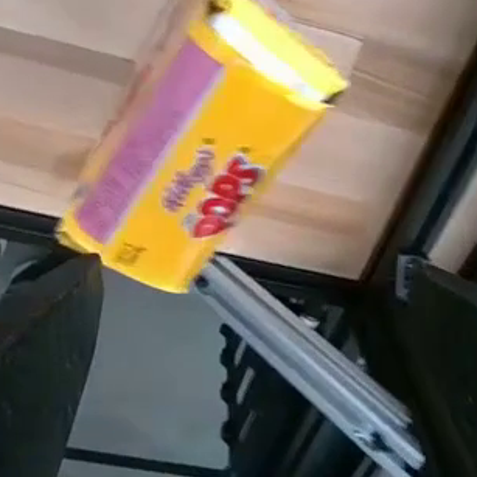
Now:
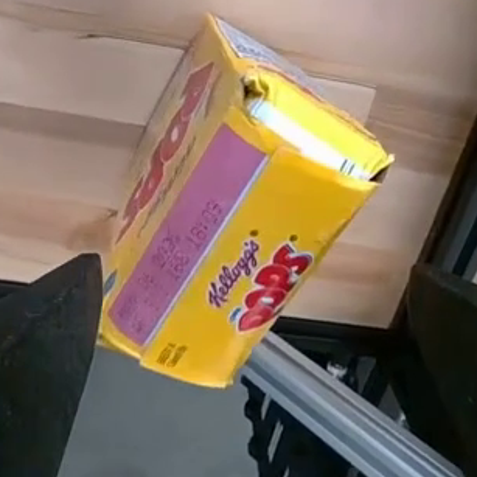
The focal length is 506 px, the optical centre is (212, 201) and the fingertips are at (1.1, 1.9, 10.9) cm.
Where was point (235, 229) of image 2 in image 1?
[191, 136]
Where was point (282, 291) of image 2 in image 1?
[234, 202]
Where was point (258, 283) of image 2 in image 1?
[211, 191]
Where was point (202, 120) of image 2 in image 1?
[173, 39]
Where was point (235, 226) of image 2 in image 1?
[191, 133]
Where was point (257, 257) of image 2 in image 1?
[211, 165]
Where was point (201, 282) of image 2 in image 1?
[157, 185]
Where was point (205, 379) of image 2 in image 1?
[162, 283]
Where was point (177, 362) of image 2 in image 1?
[135, 263]
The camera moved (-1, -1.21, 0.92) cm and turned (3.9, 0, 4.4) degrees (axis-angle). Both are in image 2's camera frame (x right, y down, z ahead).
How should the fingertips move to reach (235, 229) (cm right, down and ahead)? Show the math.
Match in image 1: (191, 136)
Lens distortion: small
Without the rotation = (191, 136) rotated by (-3.9, 0, -4.4) degrees = (188, 173)
Shift in y = 173 - 229 = -56 px
Pixels from centre = 173 - 201 = -28 px
Depth = (focal length · move down - pixels from centre · move ahead) / shift = (506 · (-1.21) - (-28) · 0.92) / (-56) = (-612.26 - (-25.76)) / (-56) = -586.5 / (-56) = 10.5 cm
Right of the camera = (x - centre x) · depth / focal length = (235 - 212) · 10.5 / 506 = 0.5 cm
Down from the camera = (y - centre y) · depth / focal length = (229 - 201) · 10.5 / 506 = 0.6 cm
Offset = (right, down, depth) - fingertips = (0.5, 0.6, 10.5) - (1.1, 1.9, 10.9) = (-0.6, -1.3, -0.4) cm
Would closing now pinch that exact spot? maybe
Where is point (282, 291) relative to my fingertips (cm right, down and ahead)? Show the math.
Match in image 1: (234, 202)
Lens distortion: small
Without the rotation = (234, 202) rotated by (-3.9, 0, -4.4) degrees = (235, 235)
Shift in y = 235 - 291 = -56 px
Pixels from centre = 235 - 201 = 34 px
Depth = (focal length · move down - pixels from centre · move ahead) / shift = (506 · (-1.21) - 34 · 0.92) / (-56) = (-612.26 - 31.28) / (-56) = -643.54 / (-56) = 11.5 cm
Right of the camera = (x - centre x) · depth / focal length = (282 - 212) · 11.5 / 506 = 1.6 cm
Down from the camera = (y - centre y) · depth / focal length = (291 - 201) · 11.5 / 506 = 2.0 cm
Offset = (right, down, depth) - fingertips = (1.6, 2.0, 11.5) - (1.1, 1.9, 10.9) = (0.5, 0.1, 0.6) cm
Would closing now pinch that exact spot? yes
